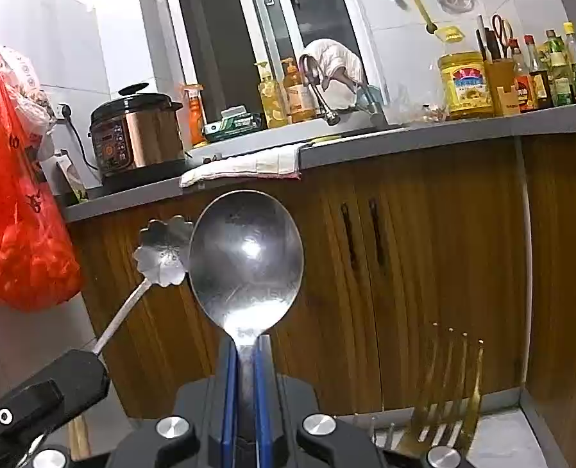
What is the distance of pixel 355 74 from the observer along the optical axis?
3.872 feet

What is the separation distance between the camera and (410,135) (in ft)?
2.642

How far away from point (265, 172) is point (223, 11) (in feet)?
3.504

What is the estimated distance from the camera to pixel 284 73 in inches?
58.70

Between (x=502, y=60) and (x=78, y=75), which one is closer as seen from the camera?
(x=502, y=60)

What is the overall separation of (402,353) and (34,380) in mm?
938

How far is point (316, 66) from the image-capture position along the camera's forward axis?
1.120 m

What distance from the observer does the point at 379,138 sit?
0.815 metres

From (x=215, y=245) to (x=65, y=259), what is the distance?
80.7 centimetres

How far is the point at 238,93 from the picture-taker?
1.537 meters

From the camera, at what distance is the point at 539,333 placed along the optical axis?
0.799 meters

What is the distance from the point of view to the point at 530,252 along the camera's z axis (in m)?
0.824

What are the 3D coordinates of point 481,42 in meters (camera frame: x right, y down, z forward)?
(0.661, -0.638, 1.093)

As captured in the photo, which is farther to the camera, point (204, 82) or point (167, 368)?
point (204, 82)

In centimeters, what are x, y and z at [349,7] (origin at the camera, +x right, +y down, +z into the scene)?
(28.1, -94.1, 143.8)

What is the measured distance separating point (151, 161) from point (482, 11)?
1308mm

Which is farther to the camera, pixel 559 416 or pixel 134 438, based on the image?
pixel 559 416

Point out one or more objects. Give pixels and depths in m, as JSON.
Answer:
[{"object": "big spoon", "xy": [245, 260], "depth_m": 0.135}]
